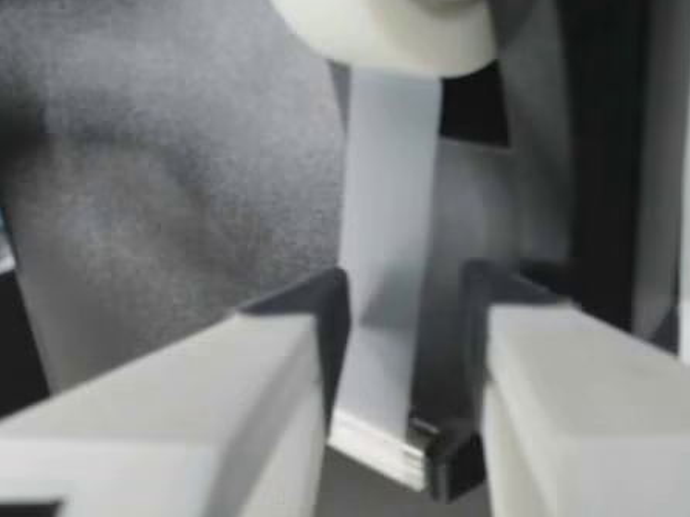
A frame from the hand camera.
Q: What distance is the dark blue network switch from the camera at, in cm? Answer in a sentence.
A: I'd need a view that shows the dark blue network switch, and this one doesn't.
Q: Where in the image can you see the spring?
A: I don't see the spring anywhere in the frame.
